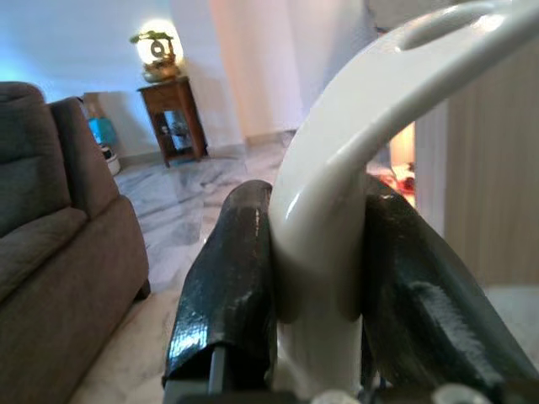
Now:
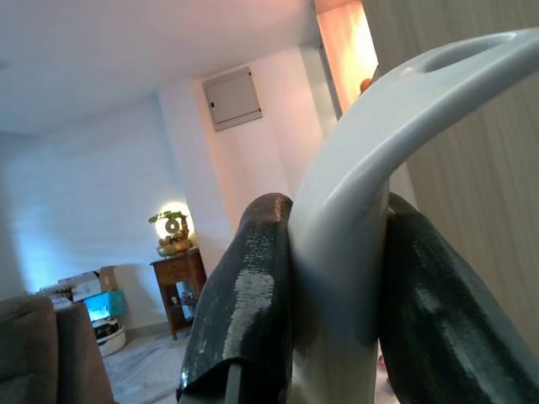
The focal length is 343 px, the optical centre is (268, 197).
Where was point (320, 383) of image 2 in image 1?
on the gripper
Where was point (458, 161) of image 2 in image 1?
out of view
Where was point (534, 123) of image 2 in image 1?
out of view
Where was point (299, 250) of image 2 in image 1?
moved
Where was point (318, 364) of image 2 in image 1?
on the gripper
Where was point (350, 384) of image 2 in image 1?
on the gripper
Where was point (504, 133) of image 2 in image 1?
out of view
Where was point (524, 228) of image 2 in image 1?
out of view
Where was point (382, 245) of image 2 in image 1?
on the gripper
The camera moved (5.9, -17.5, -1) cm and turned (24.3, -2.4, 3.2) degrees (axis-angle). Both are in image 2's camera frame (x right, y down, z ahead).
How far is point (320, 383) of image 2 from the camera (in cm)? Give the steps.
In image 1: it moves with the camera, so can't triangulate
Estimated depth ≈ 8.2 cm
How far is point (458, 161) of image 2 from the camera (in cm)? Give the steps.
In image 1: out of view, so can't triangulate
Estimated depth ≈ 89.0 cm
